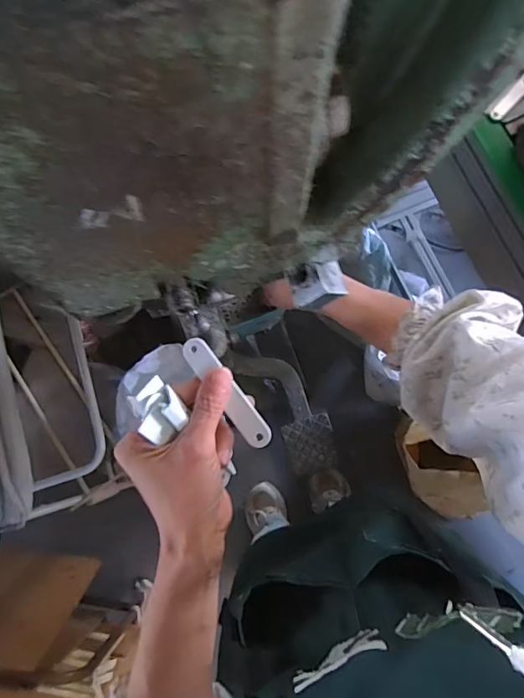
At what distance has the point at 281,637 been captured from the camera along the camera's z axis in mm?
417

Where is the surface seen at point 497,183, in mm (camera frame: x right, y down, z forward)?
(323, -226, 639)

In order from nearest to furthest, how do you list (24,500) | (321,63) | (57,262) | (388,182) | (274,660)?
1. (321,63)
2. (57,262)
3. (388,182)
4. (274,660)
5. (24,500)

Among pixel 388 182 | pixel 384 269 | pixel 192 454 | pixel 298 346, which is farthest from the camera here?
pixel 298 346

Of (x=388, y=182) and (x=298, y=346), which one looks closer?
(x=388, y=182)

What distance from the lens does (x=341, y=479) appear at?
1.288 metres

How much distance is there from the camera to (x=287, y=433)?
1.258 metres

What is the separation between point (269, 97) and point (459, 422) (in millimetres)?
280

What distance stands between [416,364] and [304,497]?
3.260 ft

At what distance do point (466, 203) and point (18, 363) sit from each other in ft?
3.734

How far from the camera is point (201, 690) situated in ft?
1.017

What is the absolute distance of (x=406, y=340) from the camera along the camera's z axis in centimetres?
37.7

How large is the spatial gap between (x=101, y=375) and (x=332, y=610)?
1065 millimetres

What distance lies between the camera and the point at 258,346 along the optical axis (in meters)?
1.303

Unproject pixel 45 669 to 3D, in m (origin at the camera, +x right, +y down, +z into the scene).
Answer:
(-0.388, 0.576, 0.837)

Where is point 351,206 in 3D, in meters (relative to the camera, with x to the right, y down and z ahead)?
(0.036, -0.058, 0.188)

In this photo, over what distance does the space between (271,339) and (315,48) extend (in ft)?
4.069

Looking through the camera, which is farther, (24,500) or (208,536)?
(24,500)

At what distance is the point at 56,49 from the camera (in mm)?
79

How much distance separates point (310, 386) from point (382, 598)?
118.6 cm

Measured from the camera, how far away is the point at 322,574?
1.468ft

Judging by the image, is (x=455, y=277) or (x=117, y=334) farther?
(x=117, y=334)

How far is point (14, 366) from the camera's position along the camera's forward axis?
1.228m
